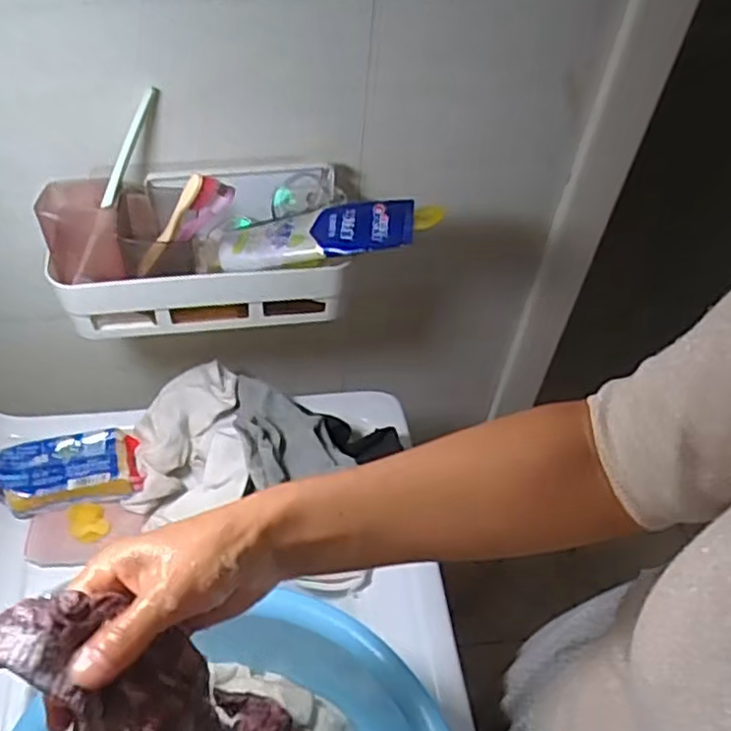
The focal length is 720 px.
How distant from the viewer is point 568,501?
40.0cm

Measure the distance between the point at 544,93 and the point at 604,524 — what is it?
45.8 centimetres

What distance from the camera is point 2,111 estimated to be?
1.885ft

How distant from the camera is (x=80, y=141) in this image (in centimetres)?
61.1

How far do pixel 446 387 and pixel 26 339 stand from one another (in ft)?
1.612

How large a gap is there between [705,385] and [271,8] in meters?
0.403

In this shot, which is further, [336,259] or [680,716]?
[336,259]

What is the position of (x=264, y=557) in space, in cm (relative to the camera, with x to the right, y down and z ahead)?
(-5.3, 10.1, 36.7)

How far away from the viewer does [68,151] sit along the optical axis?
2.006 feet

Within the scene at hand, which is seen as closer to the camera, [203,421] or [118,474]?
[118,474]

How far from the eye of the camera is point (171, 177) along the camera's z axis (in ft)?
2.066

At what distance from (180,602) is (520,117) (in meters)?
0.579

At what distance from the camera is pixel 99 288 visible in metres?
0.574

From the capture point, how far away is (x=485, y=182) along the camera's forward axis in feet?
2.529

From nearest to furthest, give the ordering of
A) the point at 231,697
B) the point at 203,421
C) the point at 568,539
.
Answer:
1. the point at 568,539
2. the point at 231,697
3. the point at 203,421

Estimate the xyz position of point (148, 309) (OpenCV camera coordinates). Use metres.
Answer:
(-0.186, -0.047, 0.606)

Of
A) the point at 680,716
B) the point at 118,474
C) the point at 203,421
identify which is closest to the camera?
the point at 680,716

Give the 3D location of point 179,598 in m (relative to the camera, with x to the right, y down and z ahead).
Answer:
(-0.090, 0.113, 0.332)

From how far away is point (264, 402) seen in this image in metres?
0.706

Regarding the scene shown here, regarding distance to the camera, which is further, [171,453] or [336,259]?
[171,453]

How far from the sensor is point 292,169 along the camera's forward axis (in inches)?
25.36

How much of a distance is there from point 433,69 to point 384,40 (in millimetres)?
59

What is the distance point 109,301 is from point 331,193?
0.214 meters
